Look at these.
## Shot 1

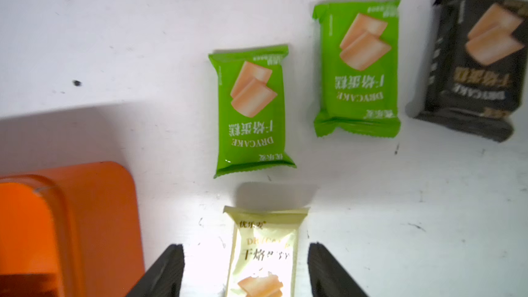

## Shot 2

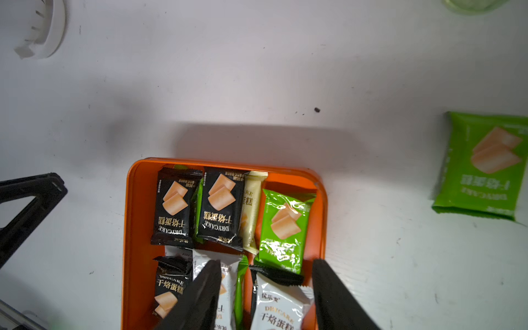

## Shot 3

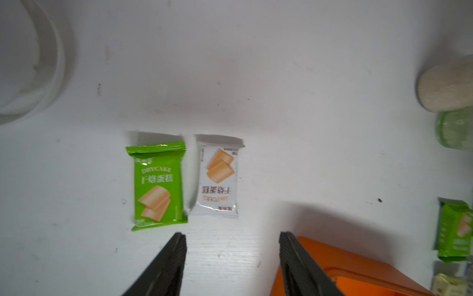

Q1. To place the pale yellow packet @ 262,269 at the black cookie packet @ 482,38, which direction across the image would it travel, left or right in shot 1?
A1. right

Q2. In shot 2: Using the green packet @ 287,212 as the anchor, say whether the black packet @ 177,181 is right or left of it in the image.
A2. left

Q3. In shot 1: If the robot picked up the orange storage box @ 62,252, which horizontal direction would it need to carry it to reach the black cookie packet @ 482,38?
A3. right

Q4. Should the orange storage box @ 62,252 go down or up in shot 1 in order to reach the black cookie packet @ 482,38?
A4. up

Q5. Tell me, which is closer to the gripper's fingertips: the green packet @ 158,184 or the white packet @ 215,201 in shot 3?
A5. white packet

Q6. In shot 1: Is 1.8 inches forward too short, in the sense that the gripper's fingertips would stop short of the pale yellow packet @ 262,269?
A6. No

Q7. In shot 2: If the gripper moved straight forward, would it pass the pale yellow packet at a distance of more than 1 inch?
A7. No

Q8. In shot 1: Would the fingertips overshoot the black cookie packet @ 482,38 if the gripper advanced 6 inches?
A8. Yes

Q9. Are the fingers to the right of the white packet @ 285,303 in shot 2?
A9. No

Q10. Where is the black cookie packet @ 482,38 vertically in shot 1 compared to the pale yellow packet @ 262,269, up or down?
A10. up

